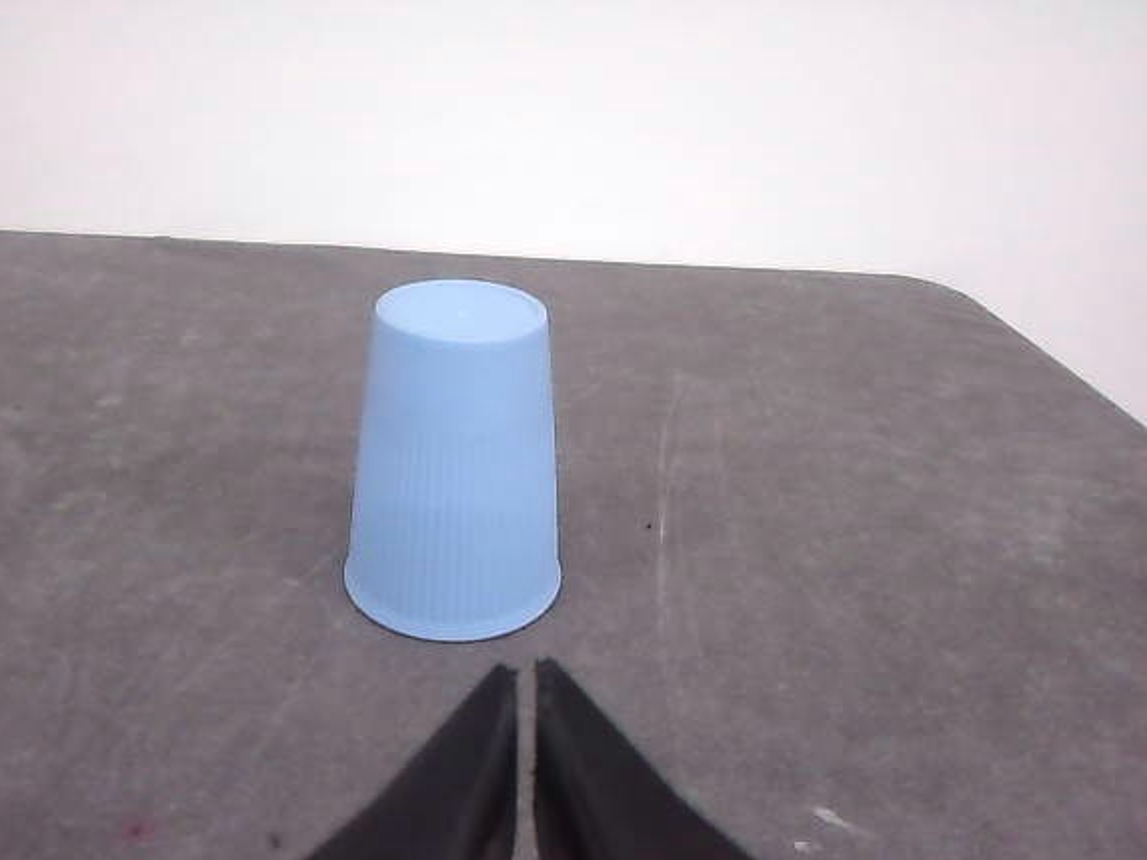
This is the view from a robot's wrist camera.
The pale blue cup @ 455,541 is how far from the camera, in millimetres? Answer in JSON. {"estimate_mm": 307}
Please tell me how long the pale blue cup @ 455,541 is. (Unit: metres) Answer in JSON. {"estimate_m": 0.126}
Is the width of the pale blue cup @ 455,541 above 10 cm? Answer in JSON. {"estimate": false}
